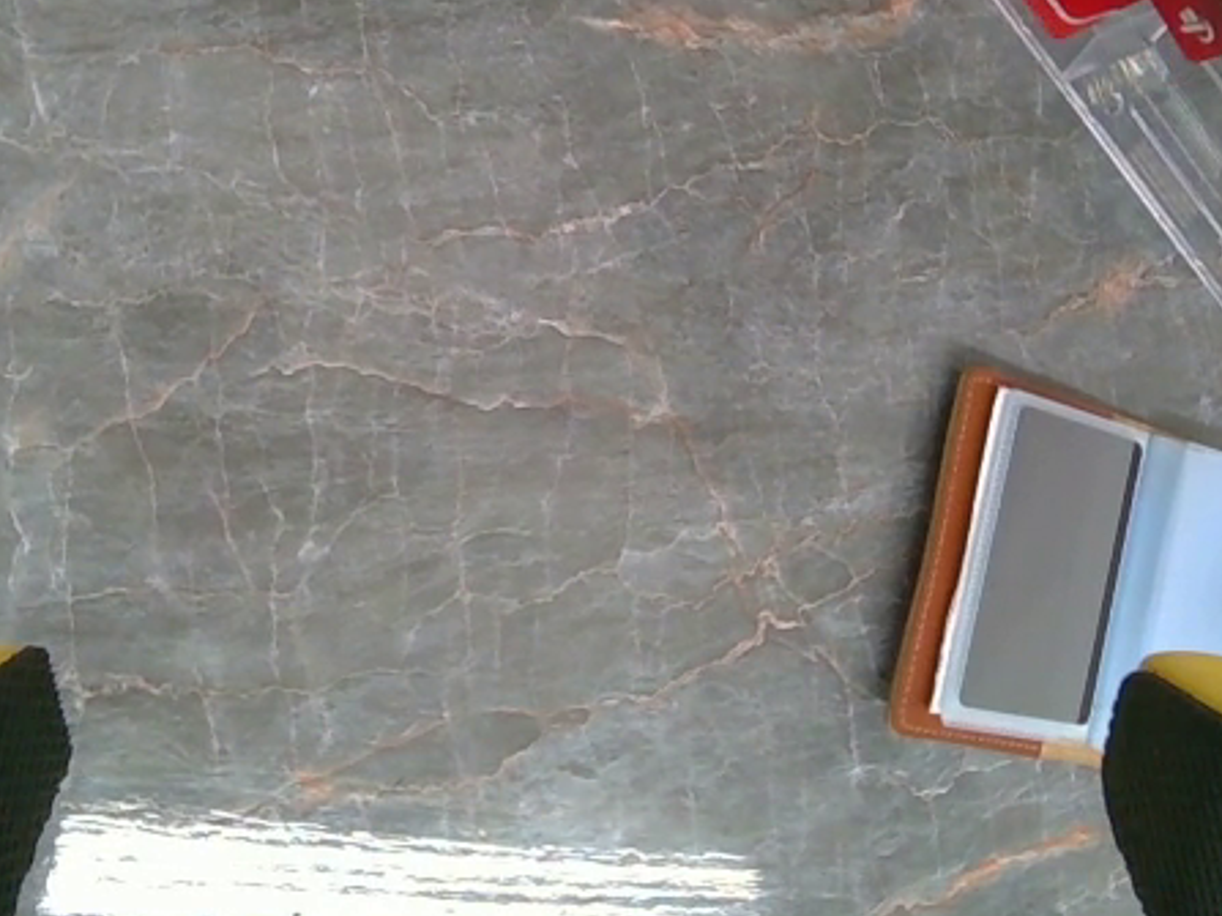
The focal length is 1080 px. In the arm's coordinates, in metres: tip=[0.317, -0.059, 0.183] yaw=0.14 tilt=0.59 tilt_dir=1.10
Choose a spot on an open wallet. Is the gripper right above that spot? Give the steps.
Open wallet: pixel (1105, 575)
Spot straight below the gripper: (331, 466)
Error right in the picture ~ 0.223 m
Error up in the picture ~ -0.043 m
Picture right, in the arm's axes = (cos(yaw), sin(yaw)) = (cos(0.14), sin(0.14)) = (0.990, 0.140)
Picture up, in the arm's axes = (-sin(yaw), cos(yaw)) = (-0.140, 0.990)
Move = error right * picture right + error up * picture up = 0.223 * (0.990, 0.140) + (-0.043) * (-0.140, 0.990) = (0.227, -0.011) m
Target = tip + move = (0.317, -0.059) + (0.227, -0.011) = (0.544, -0.070) m
Distance to move = sqrt(0.227**2 + (-0.011)**2) = 0.227 m
Lined up (within 0.02 m)? 0.227 >= 0.02, so no
